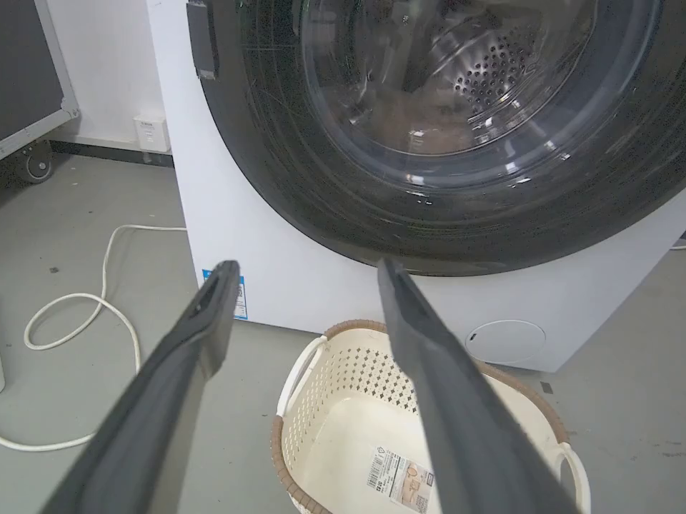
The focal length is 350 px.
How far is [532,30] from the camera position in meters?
0.332

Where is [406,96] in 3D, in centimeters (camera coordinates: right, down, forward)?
(6.9, -17.8, 39.0)

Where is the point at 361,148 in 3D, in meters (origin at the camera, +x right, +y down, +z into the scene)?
(0.022, -0.129, 0.419)

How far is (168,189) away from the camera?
37.87 inches

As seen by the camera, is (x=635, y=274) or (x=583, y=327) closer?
(x=635, y=274)

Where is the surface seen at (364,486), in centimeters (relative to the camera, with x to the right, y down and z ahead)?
(2.8, 30.5, 46.8)

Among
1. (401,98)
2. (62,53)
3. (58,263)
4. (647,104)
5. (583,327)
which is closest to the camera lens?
(647,104)

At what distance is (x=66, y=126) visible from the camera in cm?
100.3

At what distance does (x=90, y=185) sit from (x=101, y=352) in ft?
2.042

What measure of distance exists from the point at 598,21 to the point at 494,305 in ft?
1.145

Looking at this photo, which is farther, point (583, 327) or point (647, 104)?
point (583, 327)

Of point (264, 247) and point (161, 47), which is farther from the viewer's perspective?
point (264, 247)

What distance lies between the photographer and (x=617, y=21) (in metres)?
0.313

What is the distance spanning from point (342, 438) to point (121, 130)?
106.2 cm

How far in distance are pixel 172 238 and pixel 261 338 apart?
370 millimetres

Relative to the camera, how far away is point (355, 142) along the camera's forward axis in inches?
16.35

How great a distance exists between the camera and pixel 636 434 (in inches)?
22.82

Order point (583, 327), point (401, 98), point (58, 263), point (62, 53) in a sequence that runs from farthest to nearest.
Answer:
point (62, 53)
point (58, 263)
point (583, 327)
point (401, 98)

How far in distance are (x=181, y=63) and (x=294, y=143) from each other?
0.465 ft

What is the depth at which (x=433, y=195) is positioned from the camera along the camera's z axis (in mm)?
413

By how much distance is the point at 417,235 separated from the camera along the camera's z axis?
1.347 feet

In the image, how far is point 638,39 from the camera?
30.8 centimetres

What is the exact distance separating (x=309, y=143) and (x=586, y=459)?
60.7 cm
